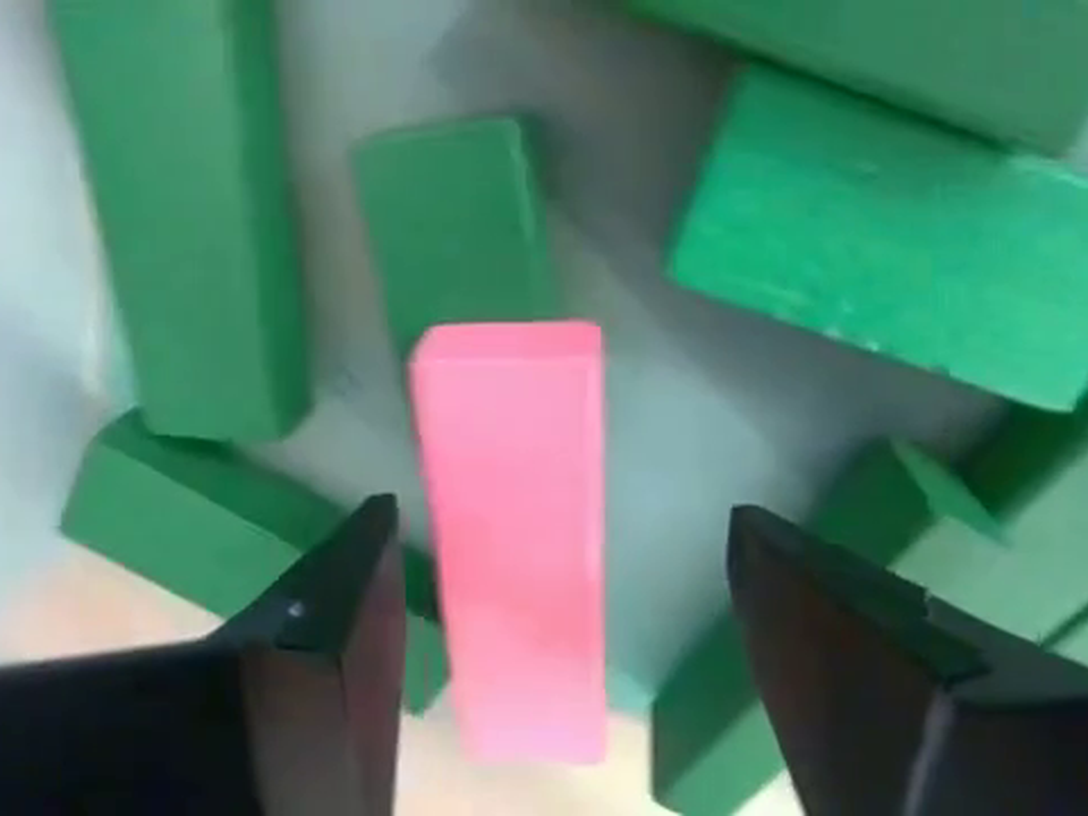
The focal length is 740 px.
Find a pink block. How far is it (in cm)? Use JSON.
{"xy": [504, 375], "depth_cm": 9.3}
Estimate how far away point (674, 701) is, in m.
0.15
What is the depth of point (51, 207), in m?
0.12
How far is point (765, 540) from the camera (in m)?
0.09
